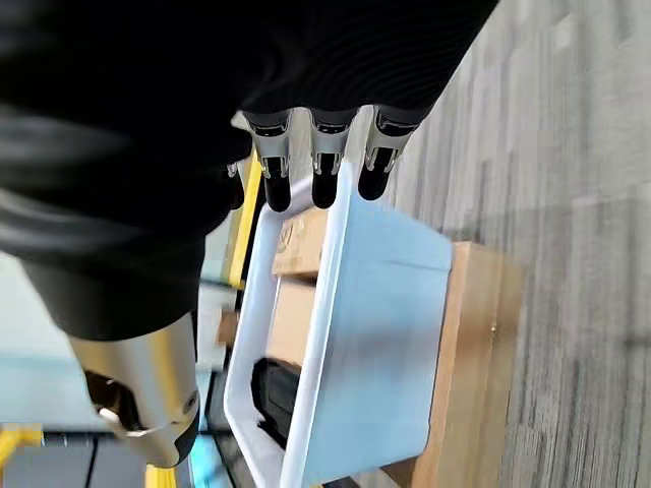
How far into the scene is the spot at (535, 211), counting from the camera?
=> approximately 22.8 inches
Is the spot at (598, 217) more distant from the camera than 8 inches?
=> yes
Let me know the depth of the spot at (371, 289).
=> approximately 15.4 inches
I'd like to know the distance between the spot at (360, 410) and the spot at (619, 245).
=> approximately 17.3 inches
